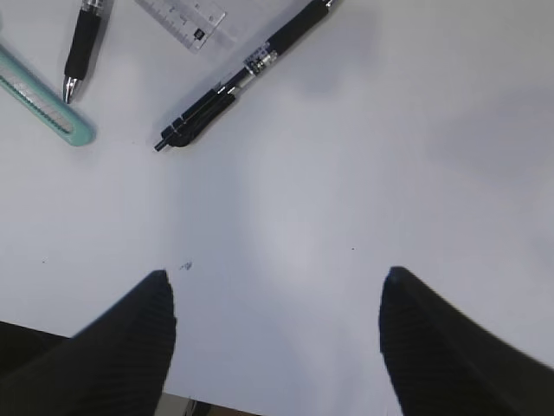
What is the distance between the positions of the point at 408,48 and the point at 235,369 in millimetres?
244

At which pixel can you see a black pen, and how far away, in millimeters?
[238, 77], 253 millimeters

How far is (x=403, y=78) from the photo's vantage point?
26.3cm

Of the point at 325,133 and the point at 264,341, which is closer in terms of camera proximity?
the point at 325,133

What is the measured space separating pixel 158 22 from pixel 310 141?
11.2 cm

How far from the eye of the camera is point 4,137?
0.870 ft

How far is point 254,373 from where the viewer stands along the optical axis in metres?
0.305

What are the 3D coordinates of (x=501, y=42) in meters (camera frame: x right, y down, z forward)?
(0.135, -0.091, 0.260)

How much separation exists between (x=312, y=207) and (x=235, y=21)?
12.4cm

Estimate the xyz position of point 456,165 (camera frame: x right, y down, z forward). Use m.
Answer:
(0.115, -0.017, 0.276)

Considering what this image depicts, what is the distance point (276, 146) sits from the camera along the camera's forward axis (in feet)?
0.888

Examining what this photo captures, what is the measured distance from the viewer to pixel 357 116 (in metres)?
0.268

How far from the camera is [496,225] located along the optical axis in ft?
0.937

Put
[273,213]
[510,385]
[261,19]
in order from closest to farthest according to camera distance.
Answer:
1. [510,385]
2. [261,19]
3. [273,213]

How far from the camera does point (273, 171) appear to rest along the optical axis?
0.899ft

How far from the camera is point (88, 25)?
0.244m

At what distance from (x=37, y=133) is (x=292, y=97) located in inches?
6.26

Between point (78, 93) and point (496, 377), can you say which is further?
point (78, 93)
